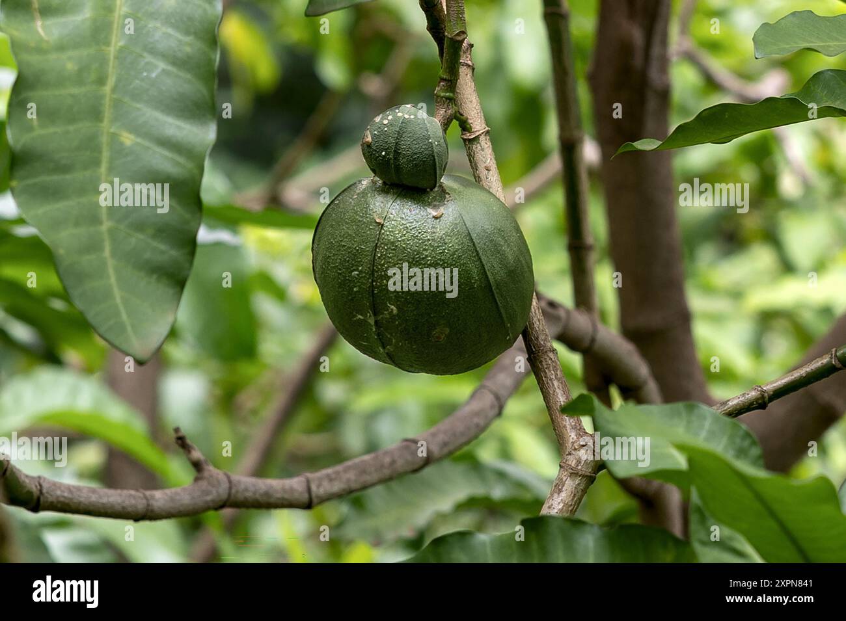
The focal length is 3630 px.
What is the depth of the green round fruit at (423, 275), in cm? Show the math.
Opposite edges: (313, 274), (534, 275)
True size ≈ 7.9 cm
Size in pixels = √((534 − 313)² + (275 − 274)²) = 221 px
Depth = focal length × true size / size in pixels = 3630 × 7.9 / 221 = 129.8 cm
